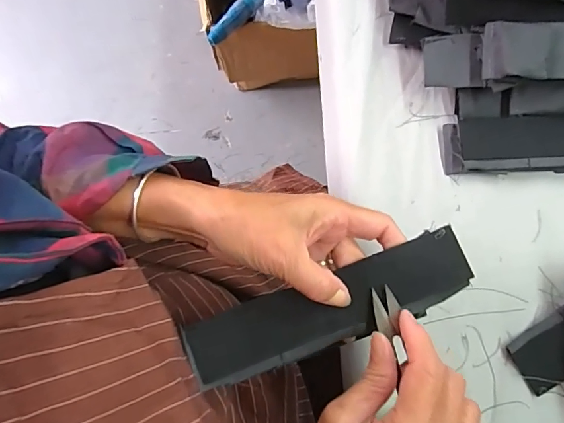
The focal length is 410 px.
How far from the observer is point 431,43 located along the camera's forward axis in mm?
350

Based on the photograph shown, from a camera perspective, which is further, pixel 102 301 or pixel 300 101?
pixel 300 101

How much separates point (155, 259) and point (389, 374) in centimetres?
22.2

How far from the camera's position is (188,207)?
0.861 ft

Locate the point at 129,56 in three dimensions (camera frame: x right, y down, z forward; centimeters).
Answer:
(-43.0, -44.4, 124.0)

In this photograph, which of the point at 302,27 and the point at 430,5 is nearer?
the point at 430,5

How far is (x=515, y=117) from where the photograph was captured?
0.340 m

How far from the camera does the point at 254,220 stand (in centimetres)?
24.6

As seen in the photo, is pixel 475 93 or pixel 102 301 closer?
pixel 102 301

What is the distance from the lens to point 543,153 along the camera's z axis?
1.086 feet

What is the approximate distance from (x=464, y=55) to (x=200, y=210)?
258mm

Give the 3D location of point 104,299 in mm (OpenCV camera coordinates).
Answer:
(-84, 42, 208)

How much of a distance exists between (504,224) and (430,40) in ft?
0.568

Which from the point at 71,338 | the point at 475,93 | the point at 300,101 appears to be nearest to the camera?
the point at 71,338

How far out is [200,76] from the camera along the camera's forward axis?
1.207m

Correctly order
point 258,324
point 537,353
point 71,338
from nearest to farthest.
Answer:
point 71,338 < point 258,324 < point 537,353

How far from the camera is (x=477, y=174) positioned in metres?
0.351

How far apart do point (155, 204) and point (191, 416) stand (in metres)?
0.127

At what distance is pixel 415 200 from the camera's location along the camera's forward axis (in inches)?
13.93

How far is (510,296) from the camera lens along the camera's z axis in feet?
1.064

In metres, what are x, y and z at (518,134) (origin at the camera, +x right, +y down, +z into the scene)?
(0.204, -0.067, 0.337)

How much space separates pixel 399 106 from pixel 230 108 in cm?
87.9

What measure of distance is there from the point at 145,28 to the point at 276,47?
50.2 centimetres
